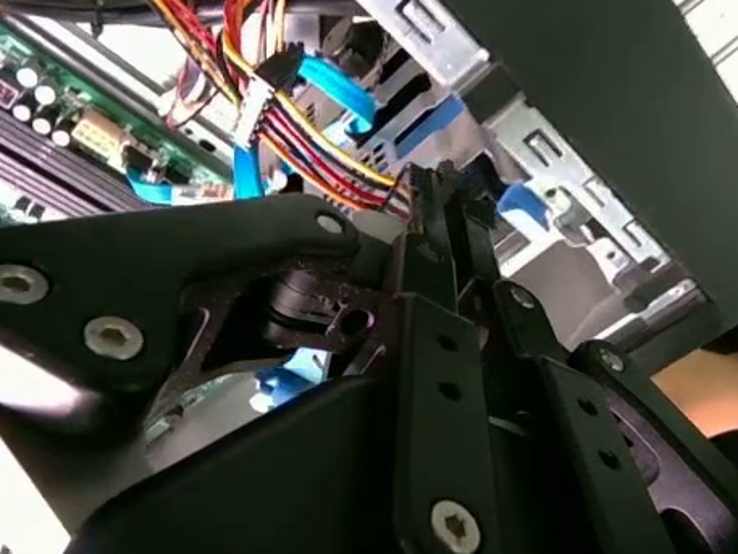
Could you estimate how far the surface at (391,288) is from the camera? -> The depth is 10.9 centimeters.
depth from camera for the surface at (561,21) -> Approximately 13.7 centimeters.
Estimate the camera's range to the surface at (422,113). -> 22.3 centimeters from the camera.
